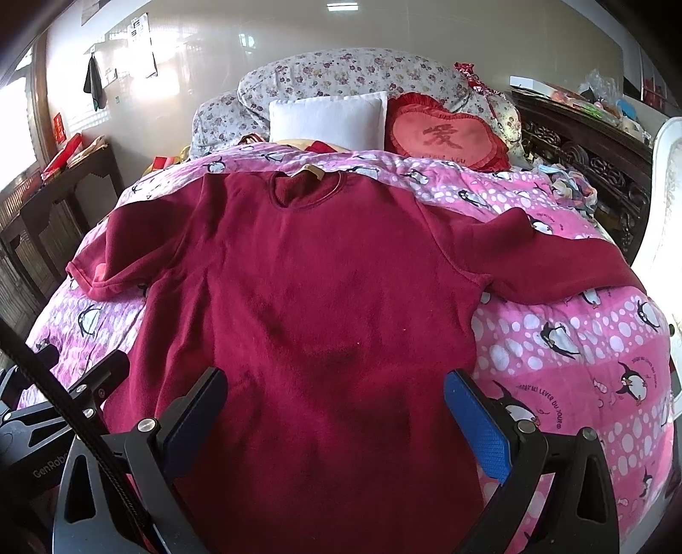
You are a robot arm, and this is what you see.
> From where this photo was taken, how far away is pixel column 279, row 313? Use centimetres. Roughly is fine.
23cm
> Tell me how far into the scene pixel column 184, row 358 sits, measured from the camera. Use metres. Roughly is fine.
0.20m
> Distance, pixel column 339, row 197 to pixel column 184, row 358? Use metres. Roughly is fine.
0.24m
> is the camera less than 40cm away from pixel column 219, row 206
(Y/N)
Y
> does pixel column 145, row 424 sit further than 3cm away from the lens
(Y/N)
Y
